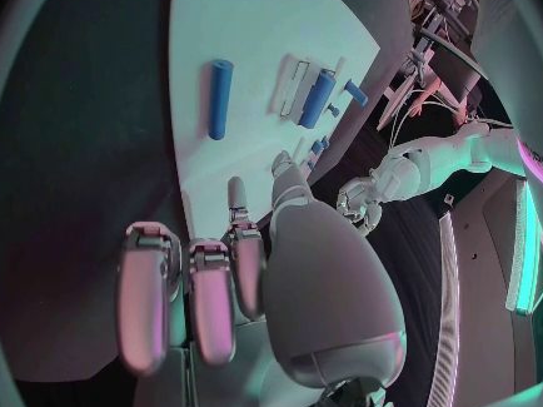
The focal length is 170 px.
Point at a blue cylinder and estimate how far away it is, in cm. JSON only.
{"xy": [220, 70], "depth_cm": 8.8}
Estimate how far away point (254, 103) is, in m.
0.149
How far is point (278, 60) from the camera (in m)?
0.129
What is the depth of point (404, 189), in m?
0.317
